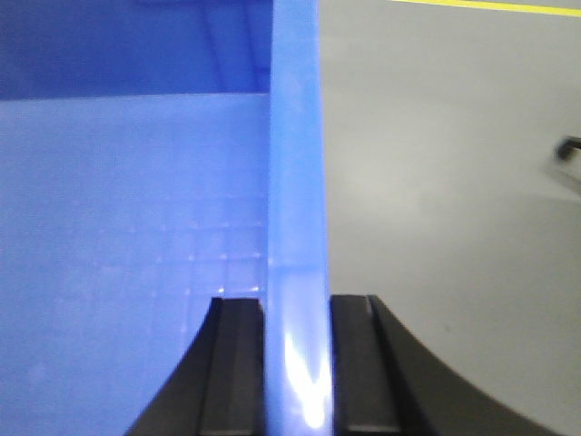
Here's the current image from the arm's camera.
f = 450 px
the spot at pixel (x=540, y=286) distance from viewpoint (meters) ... 1.307
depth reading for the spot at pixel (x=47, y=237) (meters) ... 0.298
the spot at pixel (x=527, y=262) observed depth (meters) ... 1.346
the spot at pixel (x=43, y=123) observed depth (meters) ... 0.357
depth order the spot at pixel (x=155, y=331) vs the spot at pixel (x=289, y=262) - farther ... spot at pixel (x=155, y=331)
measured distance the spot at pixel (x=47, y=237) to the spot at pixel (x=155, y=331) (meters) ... 0.102
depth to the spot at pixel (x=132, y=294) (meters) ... 0.274
